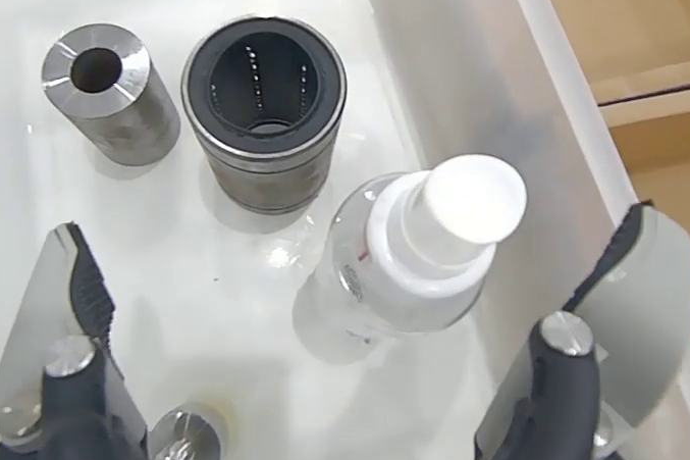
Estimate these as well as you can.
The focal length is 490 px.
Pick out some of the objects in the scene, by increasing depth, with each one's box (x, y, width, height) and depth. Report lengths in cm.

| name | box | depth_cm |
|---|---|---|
| silver metal cylinder | [41, 23, 138, 143] | 17.8 |
| silver metal cylinder | [181, 18, 166, 195] | 18.7 |

